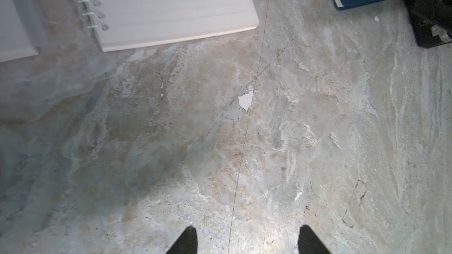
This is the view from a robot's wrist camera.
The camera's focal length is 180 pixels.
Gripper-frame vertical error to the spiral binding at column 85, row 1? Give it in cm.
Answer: 11.2 cm up
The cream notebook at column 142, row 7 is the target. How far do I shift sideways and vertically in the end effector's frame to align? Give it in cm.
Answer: 9.5 cm left / 10.8 cm up
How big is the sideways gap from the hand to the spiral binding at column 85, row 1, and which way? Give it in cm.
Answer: 13.6 cm left
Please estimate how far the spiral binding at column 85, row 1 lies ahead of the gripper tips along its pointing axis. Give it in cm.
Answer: About 11.8 cm
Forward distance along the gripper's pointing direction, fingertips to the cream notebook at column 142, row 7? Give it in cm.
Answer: About 12.8 cm
